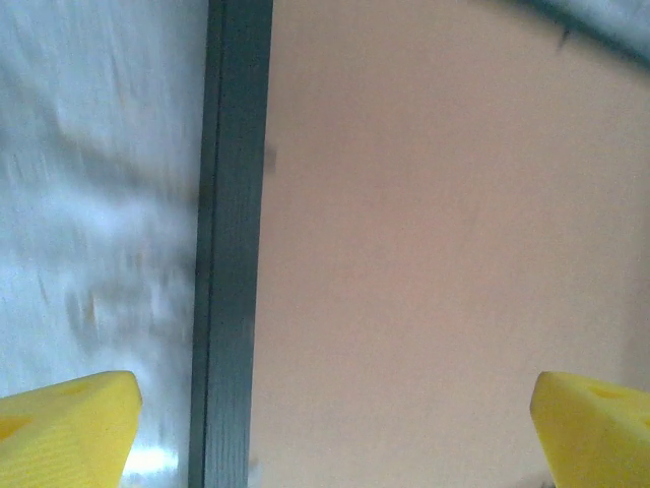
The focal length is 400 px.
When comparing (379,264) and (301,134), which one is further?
(379,264)

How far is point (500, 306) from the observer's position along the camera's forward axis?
0.266 meters

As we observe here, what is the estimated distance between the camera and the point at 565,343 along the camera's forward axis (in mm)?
312

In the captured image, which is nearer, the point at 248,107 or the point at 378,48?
the point at 248,107

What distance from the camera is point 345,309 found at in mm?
205

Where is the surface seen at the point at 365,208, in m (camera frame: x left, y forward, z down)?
(-0.018, 0.205, -0.018)

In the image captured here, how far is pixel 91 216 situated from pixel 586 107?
0.323 metres

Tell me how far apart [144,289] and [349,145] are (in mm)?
113

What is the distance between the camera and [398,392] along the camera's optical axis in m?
0.228

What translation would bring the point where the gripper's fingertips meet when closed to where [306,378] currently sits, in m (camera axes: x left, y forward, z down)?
(0.013, 0.104, 0.031)

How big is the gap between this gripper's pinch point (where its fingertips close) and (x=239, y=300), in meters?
0.085

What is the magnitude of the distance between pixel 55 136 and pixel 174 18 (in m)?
0.063

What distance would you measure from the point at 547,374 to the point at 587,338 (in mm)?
295

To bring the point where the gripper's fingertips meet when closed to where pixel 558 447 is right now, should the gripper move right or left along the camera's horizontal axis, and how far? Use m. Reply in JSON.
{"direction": "right", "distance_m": 0.047}

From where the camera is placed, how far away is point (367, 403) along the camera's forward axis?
218 mm

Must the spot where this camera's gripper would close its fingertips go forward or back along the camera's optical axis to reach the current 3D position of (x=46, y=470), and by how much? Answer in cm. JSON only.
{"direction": "back", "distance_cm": 2.7}

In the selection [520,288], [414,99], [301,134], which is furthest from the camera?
[520,288]

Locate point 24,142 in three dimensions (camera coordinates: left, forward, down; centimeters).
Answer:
(10.4, 13.4, -3.5)

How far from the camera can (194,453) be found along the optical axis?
170 millimetres

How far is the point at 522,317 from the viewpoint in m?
0.280

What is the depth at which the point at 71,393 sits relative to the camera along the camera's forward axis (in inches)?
3.06

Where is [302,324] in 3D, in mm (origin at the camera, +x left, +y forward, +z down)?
(13, 193, 39)

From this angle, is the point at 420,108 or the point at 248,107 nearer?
the point at 248,107

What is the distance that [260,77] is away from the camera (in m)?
0.163

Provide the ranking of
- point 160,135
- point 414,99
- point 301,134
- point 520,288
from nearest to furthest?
point 160,135 < point 301,134 < point 414,99 < point 520,288

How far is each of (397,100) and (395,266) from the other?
8.8 centimetres

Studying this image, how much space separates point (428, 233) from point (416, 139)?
5.2 cm
